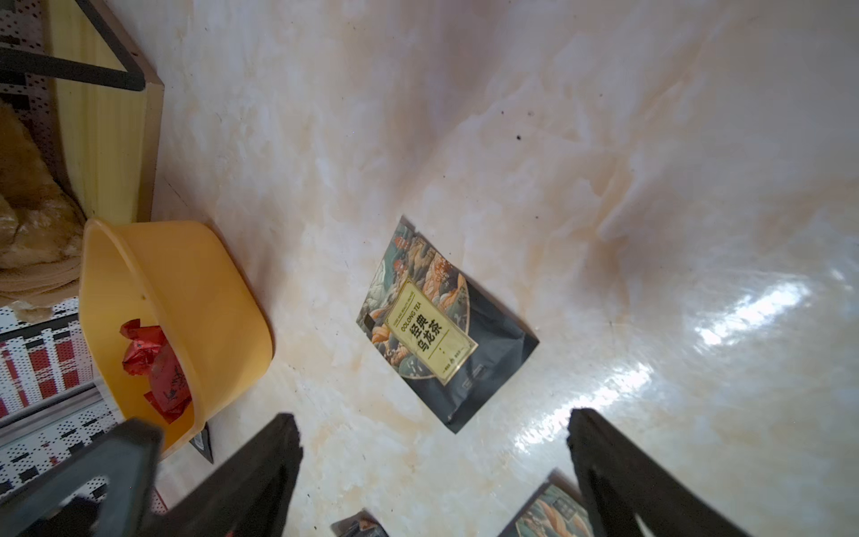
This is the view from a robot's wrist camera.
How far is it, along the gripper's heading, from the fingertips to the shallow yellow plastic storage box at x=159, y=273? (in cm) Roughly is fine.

12 centimeters

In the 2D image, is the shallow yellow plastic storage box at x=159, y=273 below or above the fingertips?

Above

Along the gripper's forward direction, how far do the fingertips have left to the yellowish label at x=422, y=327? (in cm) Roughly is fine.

8 centimeters

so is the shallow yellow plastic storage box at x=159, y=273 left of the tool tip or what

Yes

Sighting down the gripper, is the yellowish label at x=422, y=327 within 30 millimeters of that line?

Yes

